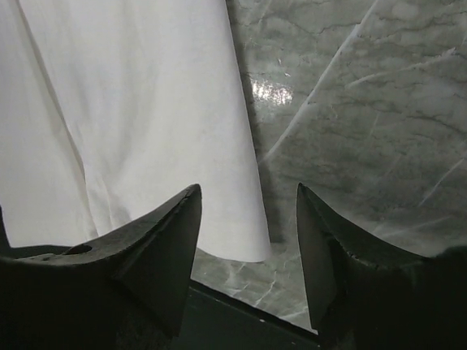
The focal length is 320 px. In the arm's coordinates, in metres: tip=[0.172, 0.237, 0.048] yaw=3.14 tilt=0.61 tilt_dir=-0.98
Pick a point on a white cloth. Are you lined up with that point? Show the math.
White cloth: pixel (119, 104)
Spot straight below the gripper: (274, 163)
Gap right in the picture ≈ -0.102 m
Gap up in the picture ≈ 0.027 m
Picture right, in the arm's axes = (cos(yaw), sin(yaw)) = (cos(3.14), sin(3.14)) = (-1.000, 0.002)
Picture up, in the arm's axes = (-sin(yaw), cos(yaw)) = (-0.002, -1.000)
Move = gap right × picture right + gap up × picture up = -0.102 × (-1.000, 0.002) + 0.027 × (-0.002, -1.000) = (0.102, -0.027) m
Goal = tip + move = (0.172, 0.237) + (0.102, -0.027) = (0.274, 0.210) m
Length of the move = √(0.102² + (-0.027)²) = 0.106 m
Lined up (within 0.02 m)? 0.106 ≥ 0.02, so no
